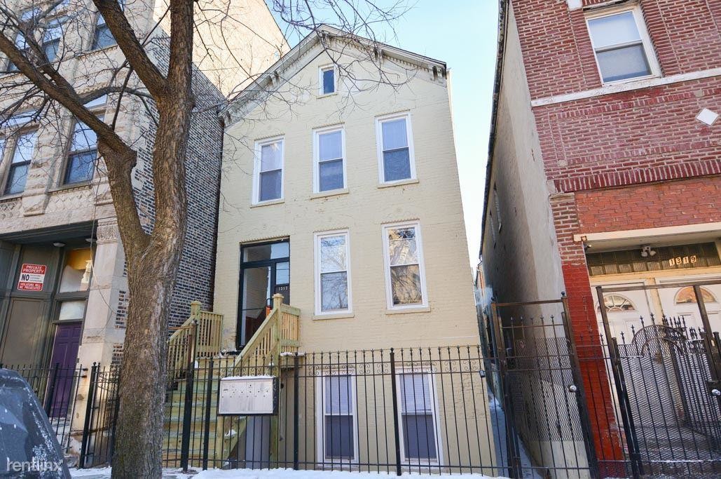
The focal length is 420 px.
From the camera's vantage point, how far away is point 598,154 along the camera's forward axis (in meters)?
6.94

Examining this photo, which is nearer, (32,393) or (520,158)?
(32,393)

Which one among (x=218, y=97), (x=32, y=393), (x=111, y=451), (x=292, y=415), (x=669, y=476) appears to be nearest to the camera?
(x=32, y=393)

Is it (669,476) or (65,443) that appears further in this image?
(65,443)

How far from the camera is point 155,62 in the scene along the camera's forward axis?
1052 cm

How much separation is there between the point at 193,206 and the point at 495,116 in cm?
891

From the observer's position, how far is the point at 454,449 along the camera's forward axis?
8.45 meters

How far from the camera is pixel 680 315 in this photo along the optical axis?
7398 mm

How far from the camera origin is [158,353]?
15.3 feet

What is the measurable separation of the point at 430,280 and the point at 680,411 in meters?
4.85

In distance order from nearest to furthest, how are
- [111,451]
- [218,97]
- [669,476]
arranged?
[669,476] < [111,451] < [218,97]

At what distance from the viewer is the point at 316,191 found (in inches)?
436

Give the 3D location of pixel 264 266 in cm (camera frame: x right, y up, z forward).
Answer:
(-252, -72, 1111)

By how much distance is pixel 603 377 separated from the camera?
6.04m

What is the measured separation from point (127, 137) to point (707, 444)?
38.3 feet

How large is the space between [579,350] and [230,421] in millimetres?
5753

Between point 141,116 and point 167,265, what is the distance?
6.70 m

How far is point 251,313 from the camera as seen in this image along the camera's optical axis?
10.9 m

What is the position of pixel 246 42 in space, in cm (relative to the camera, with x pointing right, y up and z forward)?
(-396, 687, 1474)

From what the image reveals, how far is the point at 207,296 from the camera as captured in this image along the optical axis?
36.8 feet

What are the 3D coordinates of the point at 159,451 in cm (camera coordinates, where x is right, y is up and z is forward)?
(-216, -228, 455)

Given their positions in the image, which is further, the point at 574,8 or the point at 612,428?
the point at 574,8

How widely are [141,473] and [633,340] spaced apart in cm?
631
